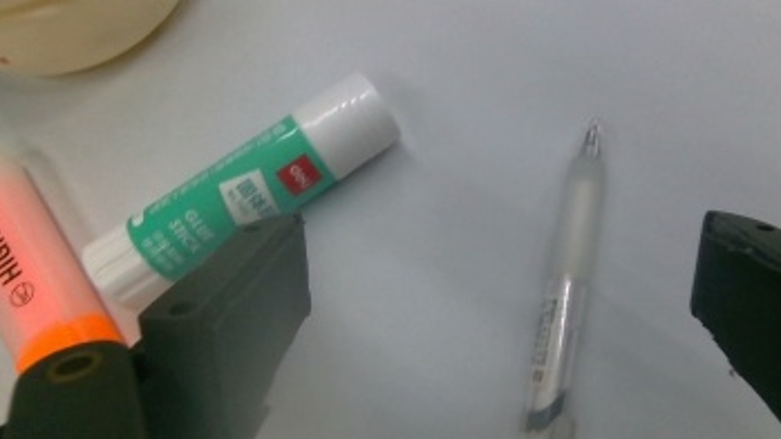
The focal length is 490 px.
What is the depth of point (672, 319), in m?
0.140
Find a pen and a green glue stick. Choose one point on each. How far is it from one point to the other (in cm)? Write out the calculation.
Pen: at (549, 424), depth ≈ 13.3 cm
Green glue stick: at (312, 148), depth ≈ 14.3 cm
Difference across the image ≈ 10.2 cm
Depth difference = 14.3 − 13.3 = 1.0 cm
Distance = √(difference across the image² + depth difference²) = √(10.2² + 1.0²) = 10.2 cm
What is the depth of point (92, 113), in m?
0.182
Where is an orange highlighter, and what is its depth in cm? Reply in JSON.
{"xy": [45, 307], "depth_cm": 14.2}
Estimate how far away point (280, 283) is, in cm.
8.5
